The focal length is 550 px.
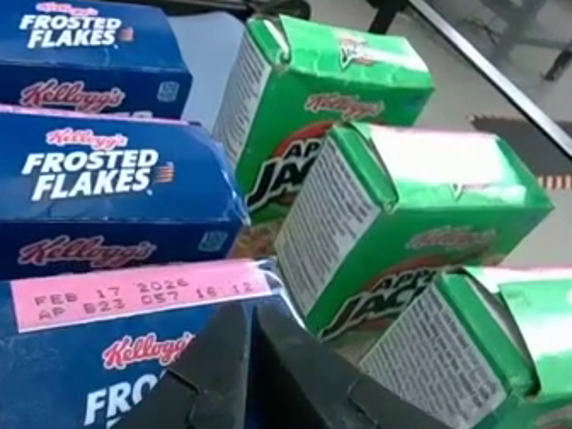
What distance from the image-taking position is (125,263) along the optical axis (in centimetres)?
13.2

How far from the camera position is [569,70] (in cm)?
376.5

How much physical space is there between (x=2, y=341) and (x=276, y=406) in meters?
0.05

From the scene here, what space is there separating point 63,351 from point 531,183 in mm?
169

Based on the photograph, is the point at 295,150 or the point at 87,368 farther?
the point at 295,150

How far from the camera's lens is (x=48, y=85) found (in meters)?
0.16

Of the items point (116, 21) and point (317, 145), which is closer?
point (116, 21)

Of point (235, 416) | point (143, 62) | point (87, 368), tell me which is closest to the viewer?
point (235, 416)

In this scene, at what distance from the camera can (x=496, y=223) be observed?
0.20 metres

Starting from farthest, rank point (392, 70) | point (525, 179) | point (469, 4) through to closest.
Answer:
1. point (469, 4)
2. point (392, 70)
3. point (525, 179)

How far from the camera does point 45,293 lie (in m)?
0.10

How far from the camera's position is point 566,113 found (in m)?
3.20

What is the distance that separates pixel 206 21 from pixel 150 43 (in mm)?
439

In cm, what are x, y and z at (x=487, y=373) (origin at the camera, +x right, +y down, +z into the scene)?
(4.8, 3.8, 13.9)

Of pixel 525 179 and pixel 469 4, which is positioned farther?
pixel 469 4

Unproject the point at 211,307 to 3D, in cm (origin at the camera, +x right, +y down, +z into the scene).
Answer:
(-1.5, 1.9, 11.4)

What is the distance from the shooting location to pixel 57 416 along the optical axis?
3.37 inches

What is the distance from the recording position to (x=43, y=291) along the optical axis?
3.96 inches

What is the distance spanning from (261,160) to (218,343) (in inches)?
6.15

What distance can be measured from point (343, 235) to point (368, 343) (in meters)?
0.07

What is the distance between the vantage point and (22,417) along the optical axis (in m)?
0.08

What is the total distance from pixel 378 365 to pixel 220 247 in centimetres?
6.7

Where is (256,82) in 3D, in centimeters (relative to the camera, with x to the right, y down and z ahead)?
(-1.2, -5.1, 21.8)
